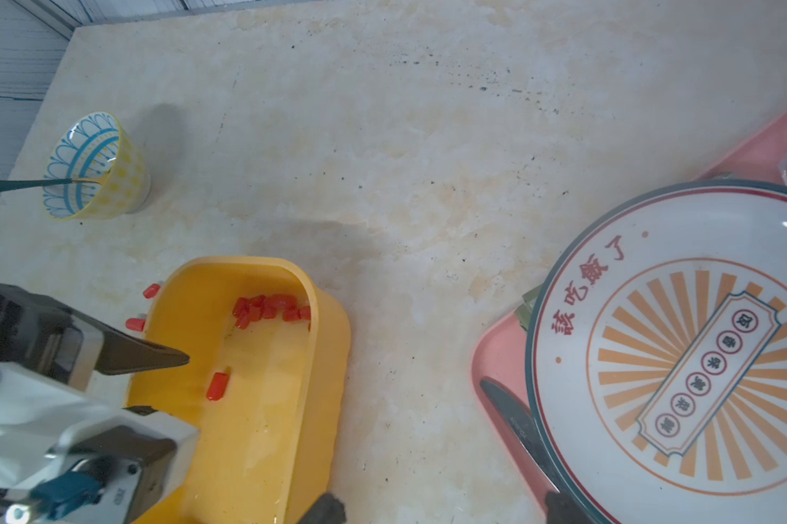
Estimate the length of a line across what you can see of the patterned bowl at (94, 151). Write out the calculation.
Actual span ≈ 12.0 cm
Edges: (94, 113), (97, 218)
Apparent span = √((97 - 94)² + (218 - 113)²) = 105 px
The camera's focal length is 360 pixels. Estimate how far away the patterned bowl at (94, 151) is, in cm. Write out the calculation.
Depth = focal length × actual span / apparent span = 360 × 12.0 / 105 = 41.1 cm
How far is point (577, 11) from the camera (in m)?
0.32
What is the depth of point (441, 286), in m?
0.29
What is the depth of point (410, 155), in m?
0.33
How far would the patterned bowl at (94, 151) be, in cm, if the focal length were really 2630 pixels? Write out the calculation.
Depth = focal length × actual span / apparent span = 2630 × 12.0 / 105 = 300.6 cm
